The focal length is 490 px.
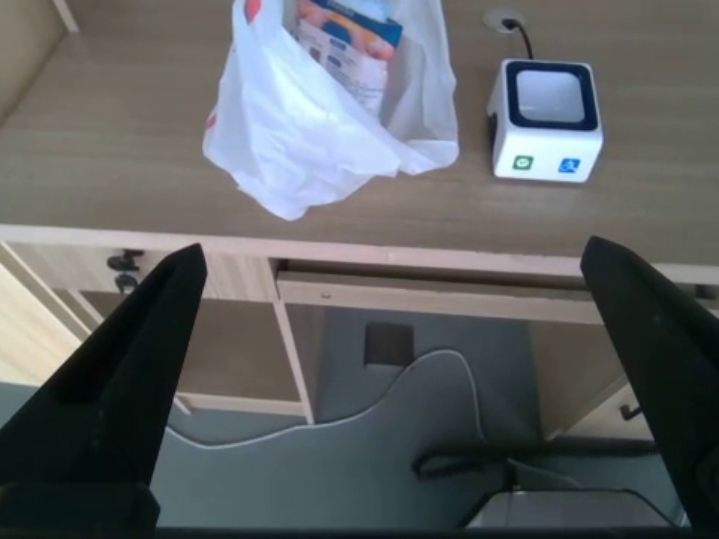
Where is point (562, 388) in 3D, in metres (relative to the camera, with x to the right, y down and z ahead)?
(0.395, 0.234, 0.982)

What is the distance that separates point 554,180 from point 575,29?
0.304 m

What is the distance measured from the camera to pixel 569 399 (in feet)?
3.095

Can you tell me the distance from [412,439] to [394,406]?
80 millimetres

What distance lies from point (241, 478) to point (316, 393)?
9.10 inches

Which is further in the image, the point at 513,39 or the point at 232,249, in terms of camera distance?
the point at 513,39

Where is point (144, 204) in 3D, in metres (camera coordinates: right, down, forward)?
(-0.215, -0.064, 0.489)

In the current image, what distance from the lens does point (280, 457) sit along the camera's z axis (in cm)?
103.2

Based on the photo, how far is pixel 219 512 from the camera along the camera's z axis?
0.969 metres

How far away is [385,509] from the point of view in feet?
3.217

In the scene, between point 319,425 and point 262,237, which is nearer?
point 262,237

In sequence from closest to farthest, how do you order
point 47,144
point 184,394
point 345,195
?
point 345,195 → point 47,144 → point 184,394

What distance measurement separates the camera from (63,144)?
0.535 m

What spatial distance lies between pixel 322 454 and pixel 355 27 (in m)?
0.849

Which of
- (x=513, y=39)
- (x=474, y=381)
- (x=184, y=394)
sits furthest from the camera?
(x=474, y=381)

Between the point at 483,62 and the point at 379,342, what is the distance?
2.316ft

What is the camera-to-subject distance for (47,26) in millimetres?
626

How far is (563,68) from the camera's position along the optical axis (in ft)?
1.695

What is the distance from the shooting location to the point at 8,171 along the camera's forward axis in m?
0.511

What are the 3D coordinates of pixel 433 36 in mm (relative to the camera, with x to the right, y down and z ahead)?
(74, -236, 511)

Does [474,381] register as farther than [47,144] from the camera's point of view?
Yes

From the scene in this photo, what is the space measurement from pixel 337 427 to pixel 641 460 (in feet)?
2.115

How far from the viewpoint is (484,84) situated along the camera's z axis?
608 millimetres
